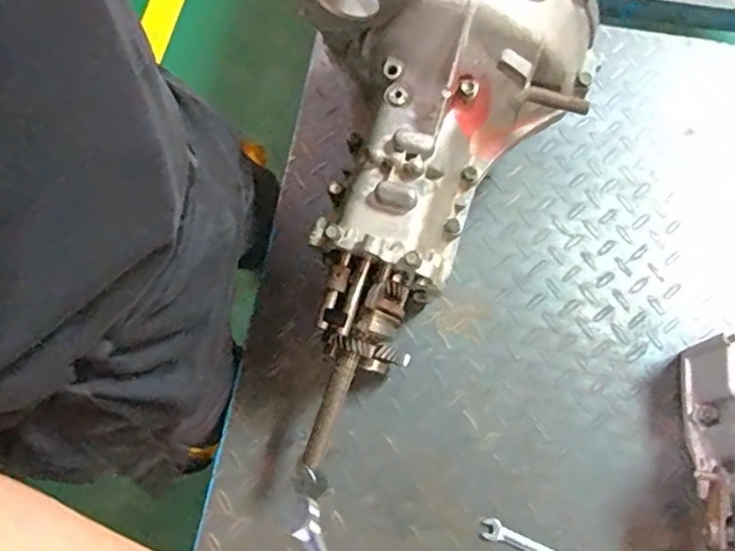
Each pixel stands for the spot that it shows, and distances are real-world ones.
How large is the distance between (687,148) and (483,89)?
1.181 ft

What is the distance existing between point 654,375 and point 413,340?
0.267 metres

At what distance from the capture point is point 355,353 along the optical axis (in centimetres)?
55.9

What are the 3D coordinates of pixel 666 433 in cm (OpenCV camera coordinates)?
(31.8, 16.7, 63.7)

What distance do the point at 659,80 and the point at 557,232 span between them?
0.852 feet

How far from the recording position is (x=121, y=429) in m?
0.430

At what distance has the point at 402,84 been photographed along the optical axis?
534 mm

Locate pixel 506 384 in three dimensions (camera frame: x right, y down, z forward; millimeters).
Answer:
(152, 118, 657)

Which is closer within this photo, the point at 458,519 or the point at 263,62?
the point at 458,519

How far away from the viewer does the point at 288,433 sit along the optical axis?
634 mm

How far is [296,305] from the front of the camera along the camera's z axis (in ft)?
2.216

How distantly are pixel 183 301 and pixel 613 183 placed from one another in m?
0.534

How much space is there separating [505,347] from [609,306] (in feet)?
0.434

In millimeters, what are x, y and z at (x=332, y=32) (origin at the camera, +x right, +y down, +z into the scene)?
(-35, -245, 599)

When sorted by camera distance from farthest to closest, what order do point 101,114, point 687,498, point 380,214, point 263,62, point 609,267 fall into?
point 263,62 > point 609,267 > point 687,498 > point 380,214 > point 101,114

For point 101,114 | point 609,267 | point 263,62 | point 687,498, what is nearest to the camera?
point 101,114

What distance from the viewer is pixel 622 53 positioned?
2.568 feet

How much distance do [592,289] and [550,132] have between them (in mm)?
207

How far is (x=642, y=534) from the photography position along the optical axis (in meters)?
0.604

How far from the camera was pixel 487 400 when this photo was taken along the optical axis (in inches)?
25.70

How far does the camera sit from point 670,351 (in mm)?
664

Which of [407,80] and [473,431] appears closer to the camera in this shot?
[407,80]
